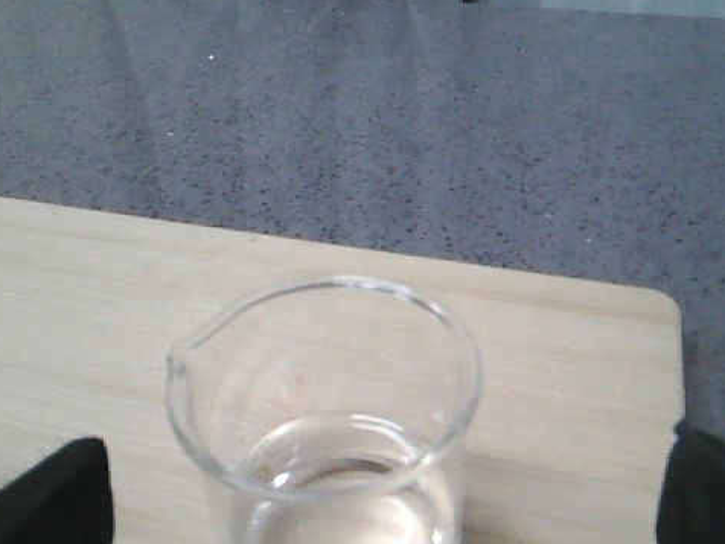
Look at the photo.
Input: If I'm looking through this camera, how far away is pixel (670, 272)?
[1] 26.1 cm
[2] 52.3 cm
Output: 1
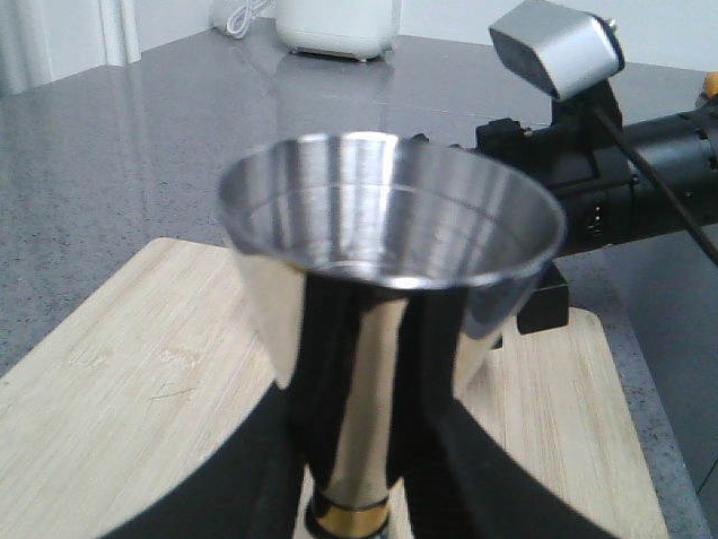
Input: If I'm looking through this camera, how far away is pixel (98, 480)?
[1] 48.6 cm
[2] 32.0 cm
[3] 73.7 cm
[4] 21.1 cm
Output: 4
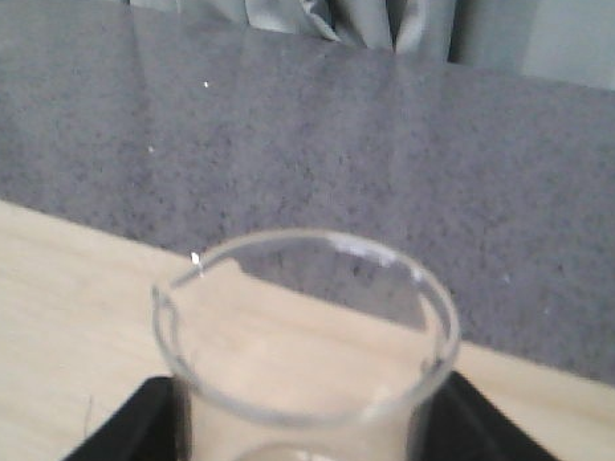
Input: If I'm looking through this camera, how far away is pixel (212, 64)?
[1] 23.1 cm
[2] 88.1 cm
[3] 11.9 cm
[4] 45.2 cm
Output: 4
